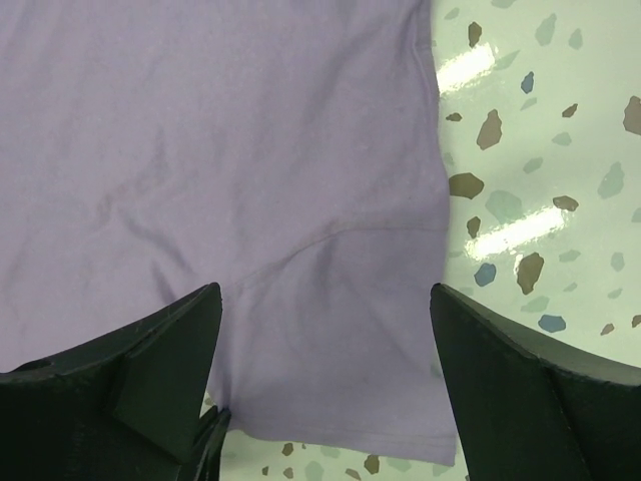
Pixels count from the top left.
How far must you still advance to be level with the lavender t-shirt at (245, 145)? The lavender t-shirt at (245, 145): 14.0 cm.
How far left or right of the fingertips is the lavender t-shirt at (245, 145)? Something like 5.5 cm left.
